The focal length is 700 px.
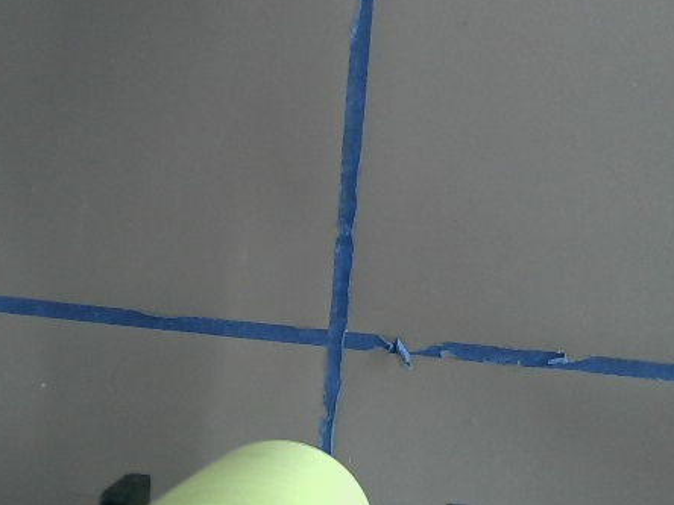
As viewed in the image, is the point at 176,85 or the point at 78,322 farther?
the point at 78,322

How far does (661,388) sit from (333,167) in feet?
0.713

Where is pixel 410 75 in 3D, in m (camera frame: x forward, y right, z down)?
(0.359, 0.037, -0.090)

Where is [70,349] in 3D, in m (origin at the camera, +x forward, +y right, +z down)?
(0.395, -0.151, 0.055)

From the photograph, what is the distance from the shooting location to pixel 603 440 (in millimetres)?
395

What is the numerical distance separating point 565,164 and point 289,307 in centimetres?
16.4

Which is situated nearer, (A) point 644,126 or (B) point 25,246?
(A) point 644,126

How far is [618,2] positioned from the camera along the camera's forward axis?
348 mm

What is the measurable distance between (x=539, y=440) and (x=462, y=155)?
167 mm

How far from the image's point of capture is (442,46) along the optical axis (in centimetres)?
35.5

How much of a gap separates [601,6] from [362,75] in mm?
122

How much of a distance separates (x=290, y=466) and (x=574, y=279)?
23.0 cm

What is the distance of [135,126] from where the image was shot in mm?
369

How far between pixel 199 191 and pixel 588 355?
22.9 centimetres

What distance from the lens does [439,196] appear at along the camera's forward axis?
37.1 centimetres

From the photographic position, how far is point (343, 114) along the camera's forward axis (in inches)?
14.32

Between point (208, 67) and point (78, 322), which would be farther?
point (78, 322)

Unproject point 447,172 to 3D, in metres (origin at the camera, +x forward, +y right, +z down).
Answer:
(0.368, 0.057, -0.042)

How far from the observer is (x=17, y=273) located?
0.387m

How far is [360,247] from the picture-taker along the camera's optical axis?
0.378 meters

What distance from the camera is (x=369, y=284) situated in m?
0.382
